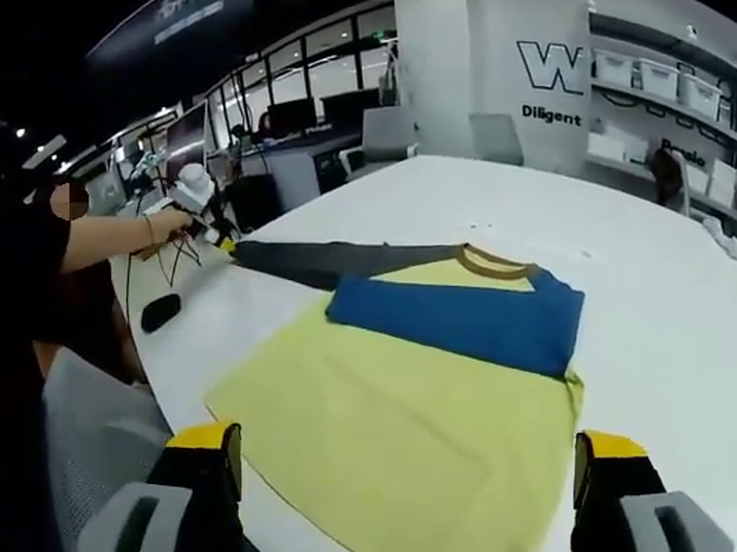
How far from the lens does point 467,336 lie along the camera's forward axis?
0.314 meters

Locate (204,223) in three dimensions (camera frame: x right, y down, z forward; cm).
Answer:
(-29.5, -9.7, 46.1)

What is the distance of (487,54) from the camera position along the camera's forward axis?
187.8cm

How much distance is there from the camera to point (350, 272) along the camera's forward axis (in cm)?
45.5

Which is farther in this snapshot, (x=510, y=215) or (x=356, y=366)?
(x=510, y=215)

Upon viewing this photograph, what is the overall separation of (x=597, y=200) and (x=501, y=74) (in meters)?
2.083

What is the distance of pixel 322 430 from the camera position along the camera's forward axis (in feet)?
0.812

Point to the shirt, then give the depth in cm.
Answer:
(399,423), 24.3 cm

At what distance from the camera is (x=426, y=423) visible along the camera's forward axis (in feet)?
0.779

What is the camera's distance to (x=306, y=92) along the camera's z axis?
12.163ft

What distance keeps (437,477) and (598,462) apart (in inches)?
6.77

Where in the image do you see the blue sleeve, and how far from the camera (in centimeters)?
(461, 315), 34.2 centimeters

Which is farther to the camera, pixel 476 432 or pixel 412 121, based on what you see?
pixel 412 121

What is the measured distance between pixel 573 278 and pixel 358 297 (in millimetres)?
331

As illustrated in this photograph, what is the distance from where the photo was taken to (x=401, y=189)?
0.785 meters

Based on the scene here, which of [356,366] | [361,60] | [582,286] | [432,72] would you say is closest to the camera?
[356,366]

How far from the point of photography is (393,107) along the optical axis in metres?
2.135

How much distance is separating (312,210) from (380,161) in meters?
1.688

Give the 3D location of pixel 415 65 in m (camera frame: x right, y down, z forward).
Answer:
(0.352, -1.890, 2.095)
